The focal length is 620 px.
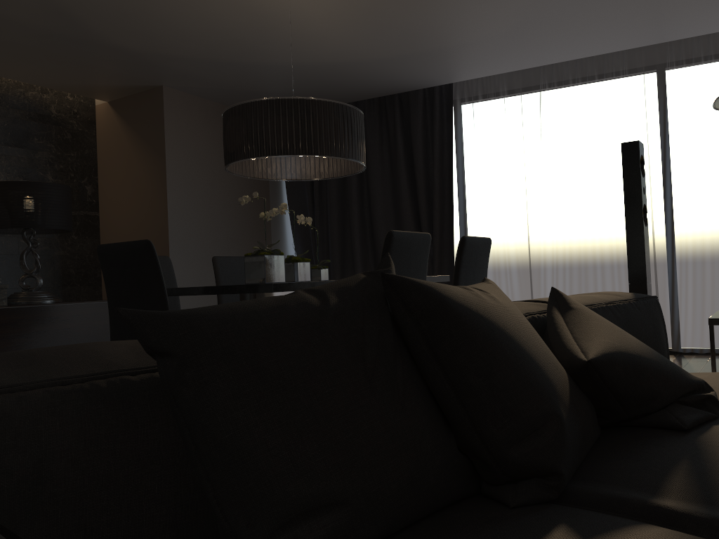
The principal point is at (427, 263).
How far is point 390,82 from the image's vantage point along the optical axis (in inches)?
216

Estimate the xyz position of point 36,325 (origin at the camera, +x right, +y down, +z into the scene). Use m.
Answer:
(-2.88, 0.46, 4.55)

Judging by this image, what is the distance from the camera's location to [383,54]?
4.80m

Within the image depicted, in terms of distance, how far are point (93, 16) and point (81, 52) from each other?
0.70 m

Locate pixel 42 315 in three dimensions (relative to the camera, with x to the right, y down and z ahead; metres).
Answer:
(-2.86, 0.39, 4.59)

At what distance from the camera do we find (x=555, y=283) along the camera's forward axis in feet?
18.6

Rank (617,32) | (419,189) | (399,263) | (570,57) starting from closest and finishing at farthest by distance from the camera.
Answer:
1. (399,263)
2. (617,32)
3. (570,57)
4. (419,189)

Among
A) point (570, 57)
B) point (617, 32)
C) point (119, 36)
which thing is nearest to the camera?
point (119, 36)

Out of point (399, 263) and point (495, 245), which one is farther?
point (495, 245)

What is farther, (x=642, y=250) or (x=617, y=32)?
(x=617, y=32)

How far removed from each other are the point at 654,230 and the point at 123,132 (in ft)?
15.7

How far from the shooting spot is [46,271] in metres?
5.31

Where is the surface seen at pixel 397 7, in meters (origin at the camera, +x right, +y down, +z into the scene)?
(-0.19, -1.65, 3.98)

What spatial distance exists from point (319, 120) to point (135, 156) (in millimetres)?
3027

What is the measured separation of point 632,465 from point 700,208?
466 cm

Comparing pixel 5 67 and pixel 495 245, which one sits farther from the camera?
pixel 495 245

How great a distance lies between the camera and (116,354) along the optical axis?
0.82 meters

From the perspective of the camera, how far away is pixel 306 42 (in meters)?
4.49

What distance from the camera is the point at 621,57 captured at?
5.43 meters

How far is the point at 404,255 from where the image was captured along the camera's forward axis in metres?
2.74

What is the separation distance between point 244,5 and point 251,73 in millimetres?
1284

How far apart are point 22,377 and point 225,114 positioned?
290cm

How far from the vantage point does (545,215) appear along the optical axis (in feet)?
18.5
